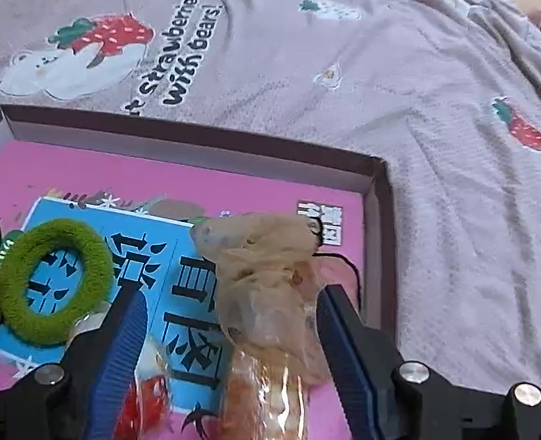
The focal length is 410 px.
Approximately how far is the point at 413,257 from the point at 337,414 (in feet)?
0.387

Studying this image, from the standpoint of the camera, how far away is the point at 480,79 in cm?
38.9

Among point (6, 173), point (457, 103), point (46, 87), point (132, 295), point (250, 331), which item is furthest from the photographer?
point (457, 103)

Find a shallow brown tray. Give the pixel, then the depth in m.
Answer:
(186,136), 0.274 m

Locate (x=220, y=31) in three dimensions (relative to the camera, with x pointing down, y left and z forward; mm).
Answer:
(-199, 51, 392)

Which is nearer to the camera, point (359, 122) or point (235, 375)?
point (235, 375)

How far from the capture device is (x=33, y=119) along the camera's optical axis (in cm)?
27.3

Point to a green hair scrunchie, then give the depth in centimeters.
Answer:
(12, 291), 19.5 centimeters

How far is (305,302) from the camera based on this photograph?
0.179 m

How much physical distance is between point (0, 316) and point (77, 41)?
30.7 cm

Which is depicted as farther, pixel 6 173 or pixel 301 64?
pixel 301 64

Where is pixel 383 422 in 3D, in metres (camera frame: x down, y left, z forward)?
(0.041, -0.023, 0.072)

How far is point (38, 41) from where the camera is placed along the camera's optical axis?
36.0 cm

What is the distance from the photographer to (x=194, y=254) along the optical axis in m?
0.244

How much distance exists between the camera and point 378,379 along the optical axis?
0.081 metres

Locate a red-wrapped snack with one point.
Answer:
(144, 408)

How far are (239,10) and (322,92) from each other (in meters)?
0.165

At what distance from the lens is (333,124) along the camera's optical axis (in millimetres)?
328

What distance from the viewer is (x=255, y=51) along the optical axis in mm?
376

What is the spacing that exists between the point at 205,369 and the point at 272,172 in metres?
0.140
